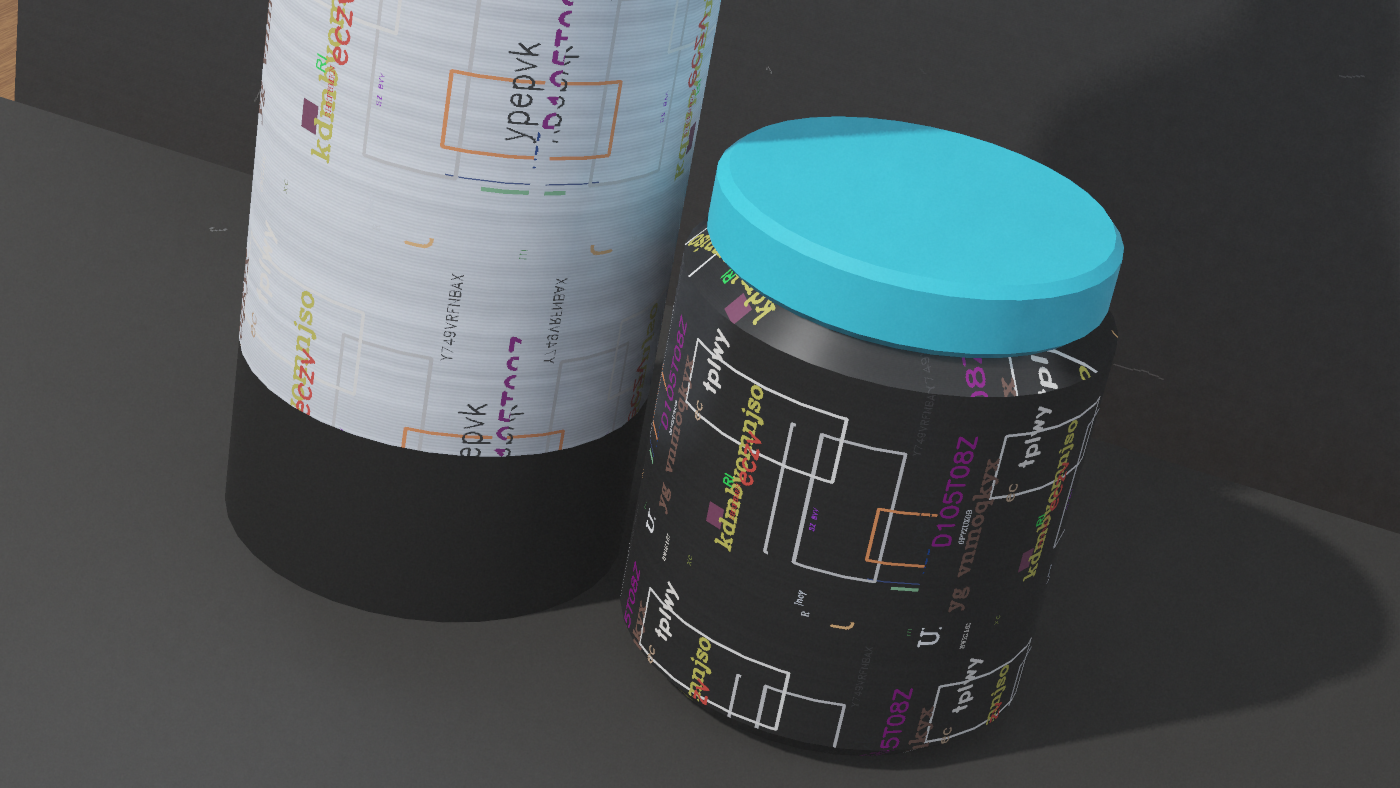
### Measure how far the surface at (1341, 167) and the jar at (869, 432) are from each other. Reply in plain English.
246mm or so.

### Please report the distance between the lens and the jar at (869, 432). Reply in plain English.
Estimated at 432mm.

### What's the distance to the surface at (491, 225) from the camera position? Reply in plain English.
It's about 447mm away.

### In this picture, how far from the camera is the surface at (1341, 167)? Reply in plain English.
Approximately 625mm.

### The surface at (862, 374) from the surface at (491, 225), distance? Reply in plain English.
Around 77mm, point to point.

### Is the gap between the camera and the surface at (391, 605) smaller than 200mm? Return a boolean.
False

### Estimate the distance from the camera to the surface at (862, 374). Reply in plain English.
The surface at (862, 374) sits about 428mm away.

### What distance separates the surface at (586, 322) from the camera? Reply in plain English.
Maybe 467mm.

